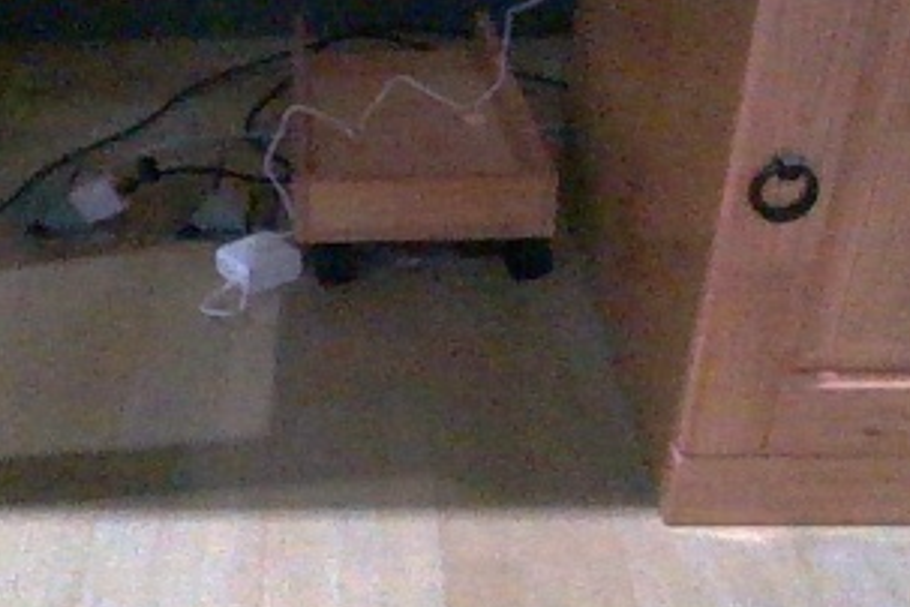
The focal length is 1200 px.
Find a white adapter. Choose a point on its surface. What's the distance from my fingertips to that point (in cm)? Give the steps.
Where the fingertips would meet: at (428, 544), depth ≈ 10.0 cm
White adapter: at (256, 262), depth ≈ 116.6 cm
Ahead = object depth − fingertip depth = 116.6 − 10.0 = 106.6 cm
Right of the fingertips ≈ -8.3 cm
Down from the fingertips ≈ -3.5 cm
Total distance = √(ahead² + right² + down²) = √(106.6² + (-8.3)² + (-3.5)²) = 107.0 cm
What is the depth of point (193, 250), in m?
1.232
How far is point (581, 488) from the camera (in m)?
0.918
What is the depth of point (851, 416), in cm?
82.0
